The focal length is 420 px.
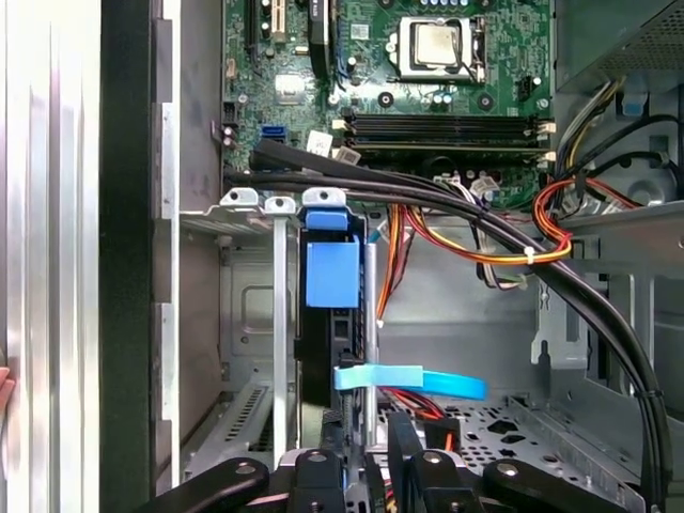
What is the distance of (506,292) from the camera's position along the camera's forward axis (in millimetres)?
332

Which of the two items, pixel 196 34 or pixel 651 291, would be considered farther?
pixel 196 34

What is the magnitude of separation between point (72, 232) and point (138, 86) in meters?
0.22

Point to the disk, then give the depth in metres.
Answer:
(328,320), 0.175 metres

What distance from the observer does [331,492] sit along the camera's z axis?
0.294 ft

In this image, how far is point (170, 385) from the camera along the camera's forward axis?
160mm

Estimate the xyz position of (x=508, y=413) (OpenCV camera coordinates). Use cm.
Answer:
(12.2, 11.1, 30.8)

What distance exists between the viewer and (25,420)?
0.32 metres

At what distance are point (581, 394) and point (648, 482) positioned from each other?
3.65 inches

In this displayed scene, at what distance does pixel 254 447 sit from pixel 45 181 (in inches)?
10.44

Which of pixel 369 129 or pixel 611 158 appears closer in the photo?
pixel 369 129

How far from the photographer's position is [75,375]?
0.32 meters

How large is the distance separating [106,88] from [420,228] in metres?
0.17

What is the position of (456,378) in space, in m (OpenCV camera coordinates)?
(0.045, 0.046, 0.167)

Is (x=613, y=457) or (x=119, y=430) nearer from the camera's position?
(x=119, y=430)

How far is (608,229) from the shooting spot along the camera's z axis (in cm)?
25.3

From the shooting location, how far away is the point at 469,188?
0.993 ft

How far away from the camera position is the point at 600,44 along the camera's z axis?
0.890 feet

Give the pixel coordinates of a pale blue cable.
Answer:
[412, 377]
